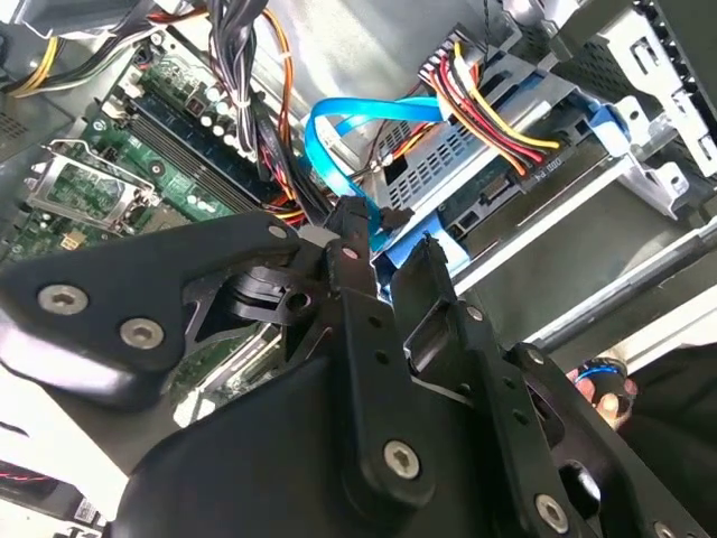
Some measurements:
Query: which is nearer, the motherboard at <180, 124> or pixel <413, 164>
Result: pixel <413, 164>
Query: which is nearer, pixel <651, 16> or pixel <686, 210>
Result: pixel <651, 16>
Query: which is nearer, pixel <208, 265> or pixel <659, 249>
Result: pixel <208, 265>
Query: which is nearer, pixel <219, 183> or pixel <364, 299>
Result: pixel <364, 299>
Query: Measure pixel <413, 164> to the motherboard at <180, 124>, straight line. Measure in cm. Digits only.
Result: 15.2
